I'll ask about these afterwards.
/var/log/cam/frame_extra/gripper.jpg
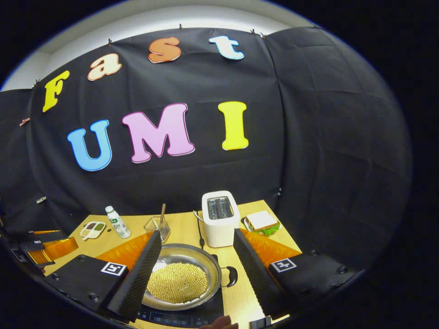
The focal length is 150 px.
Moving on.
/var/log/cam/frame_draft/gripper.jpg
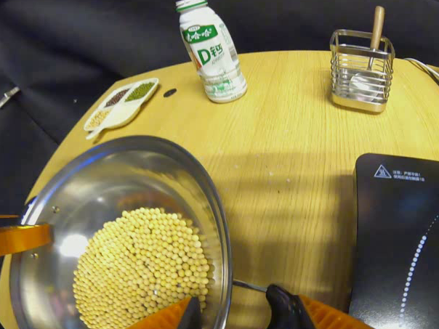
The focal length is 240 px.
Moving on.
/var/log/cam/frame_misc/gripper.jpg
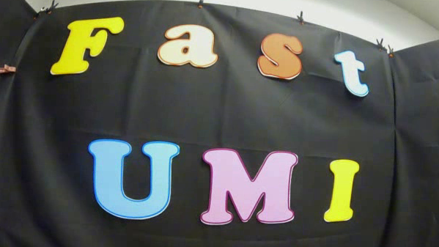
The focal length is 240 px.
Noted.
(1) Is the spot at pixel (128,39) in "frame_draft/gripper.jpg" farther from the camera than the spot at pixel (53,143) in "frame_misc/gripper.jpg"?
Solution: no
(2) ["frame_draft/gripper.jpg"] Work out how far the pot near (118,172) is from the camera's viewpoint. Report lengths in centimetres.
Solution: 22.7 centimeters
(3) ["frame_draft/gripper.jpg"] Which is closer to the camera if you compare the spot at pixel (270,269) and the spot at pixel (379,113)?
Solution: the spot at pixel (270,269)
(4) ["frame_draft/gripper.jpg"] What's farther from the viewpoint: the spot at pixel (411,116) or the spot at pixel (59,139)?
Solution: the spot at pixel (59,139)
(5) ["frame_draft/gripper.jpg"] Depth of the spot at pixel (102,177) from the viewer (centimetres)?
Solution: 23.1 centimeters
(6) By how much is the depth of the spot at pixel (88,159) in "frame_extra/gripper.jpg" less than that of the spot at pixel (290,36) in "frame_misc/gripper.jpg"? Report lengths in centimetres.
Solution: 35.1 centimeters
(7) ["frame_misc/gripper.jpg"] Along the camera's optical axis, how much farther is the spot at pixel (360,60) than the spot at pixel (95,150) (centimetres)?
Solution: 28.4 centimeters
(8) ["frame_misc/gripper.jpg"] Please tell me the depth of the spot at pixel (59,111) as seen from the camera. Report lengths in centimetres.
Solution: 74.8 centimeters
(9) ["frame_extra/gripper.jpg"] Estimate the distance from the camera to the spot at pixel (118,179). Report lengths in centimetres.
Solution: 74.4 centimeters
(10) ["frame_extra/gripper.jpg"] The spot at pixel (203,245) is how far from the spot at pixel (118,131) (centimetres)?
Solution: 80.1 centimeters
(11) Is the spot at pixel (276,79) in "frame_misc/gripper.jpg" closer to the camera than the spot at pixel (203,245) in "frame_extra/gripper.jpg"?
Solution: no
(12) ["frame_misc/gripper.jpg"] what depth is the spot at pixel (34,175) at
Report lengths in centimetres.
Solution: 67.7 centimeters
